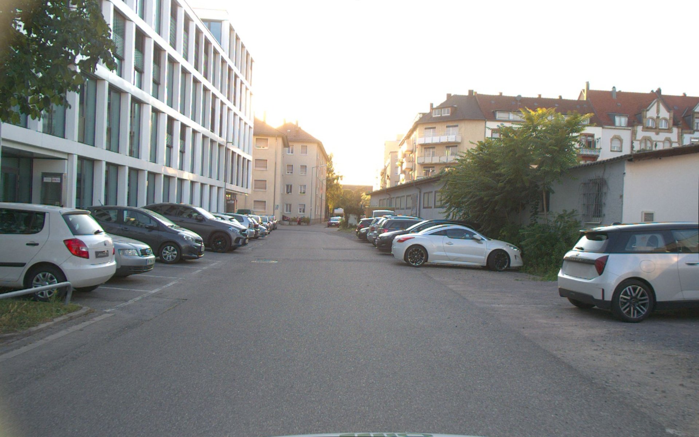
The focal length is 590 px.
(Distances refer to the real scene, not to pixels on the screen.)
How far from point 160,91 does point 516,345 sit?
103 ft

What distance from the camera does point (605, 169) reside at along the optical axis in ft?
55.7

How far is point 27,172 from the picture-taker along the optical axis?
23.2 m

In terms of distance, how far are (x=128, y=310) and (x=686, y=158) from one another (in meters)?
14.8

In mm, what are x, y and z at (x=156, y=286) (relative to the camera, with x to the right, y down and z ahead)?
(-4071, 1392, 12017)

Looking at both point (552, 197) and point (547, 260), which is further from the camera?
point (552, 197)

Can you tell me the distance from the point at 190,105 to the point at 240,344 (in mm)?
35122

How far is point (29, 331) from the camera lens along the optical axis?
6.89 metres

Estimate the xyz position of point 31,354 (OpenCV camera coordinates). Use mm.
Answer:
(-3419, 1400, 6206)

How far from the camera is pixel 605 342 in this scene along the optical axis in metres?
7.37

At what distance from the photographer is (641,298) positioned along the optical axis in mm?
8973

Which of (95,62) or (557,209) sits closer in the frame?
(95,62)

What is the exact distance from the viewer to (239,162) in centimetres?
5826

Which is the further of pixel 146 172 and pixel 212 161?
pixel 212 161

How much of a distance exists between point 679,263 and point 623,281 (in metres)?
0.94

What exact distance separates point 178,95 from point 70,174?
14560 millimetres

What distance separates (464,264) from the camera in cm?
1971

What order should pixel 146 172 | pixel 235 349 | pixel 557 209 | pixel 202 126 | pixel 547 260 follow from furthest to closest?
pixel 202 126
pixel 146 172
pixel 557 209
pixel 547 260
pixel 235 349

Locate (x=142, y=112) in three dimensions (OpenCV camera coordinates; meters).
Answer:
(-11.37, -5.23, 31.46)

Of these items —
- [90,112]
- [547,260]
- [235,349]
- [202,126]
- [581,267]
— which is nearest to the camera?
[235,349]

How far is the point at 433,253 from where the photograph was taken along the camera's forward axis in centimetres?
1863

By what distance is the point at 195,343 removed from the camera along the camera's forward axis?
6.94m

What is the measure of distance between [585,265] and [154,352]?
6.79 metres
